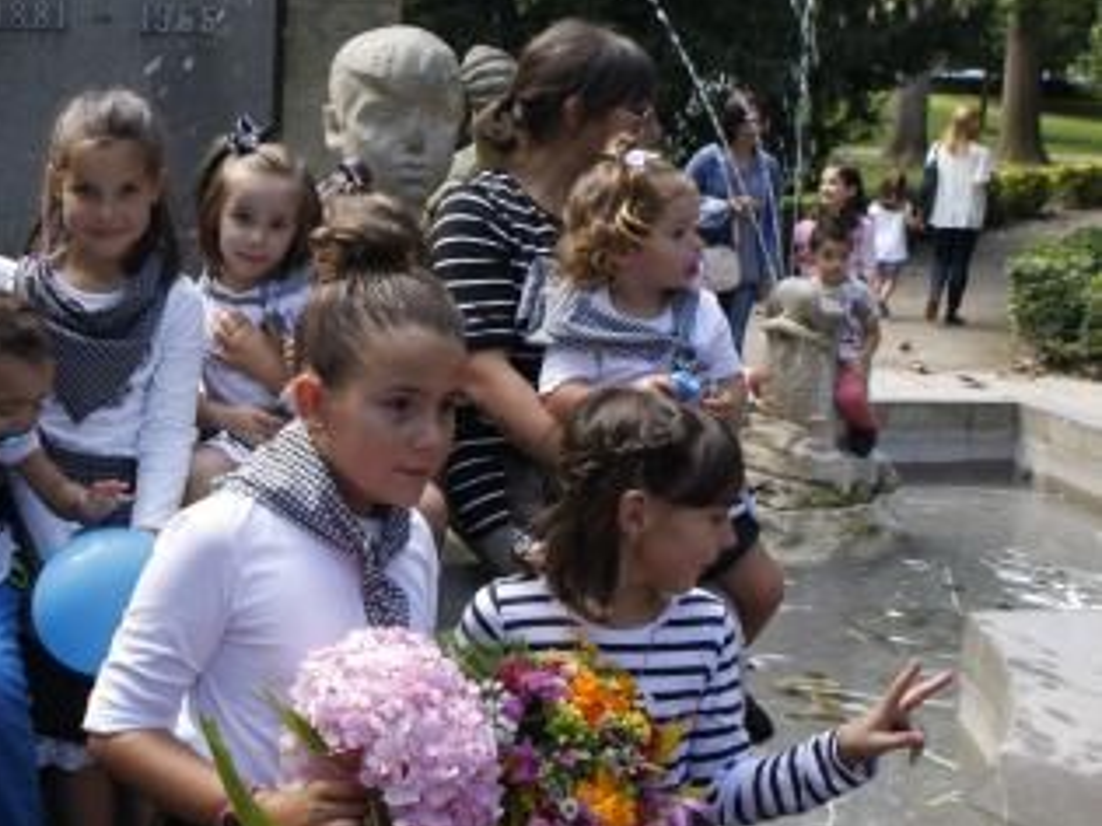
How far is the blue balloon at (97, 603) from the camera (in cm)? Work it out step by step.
Edge pixels: (128, 526), (64, 671)
Real size ~ 23.5 cm
Size in the image = sqrt((128 - 64)**2 + (671 - 526)**2) = 158 px
Focal length ~ 2050 px
Depth = focal length * real size / size in the image = 2050 * 23.5 / 158 = 304.9 cm
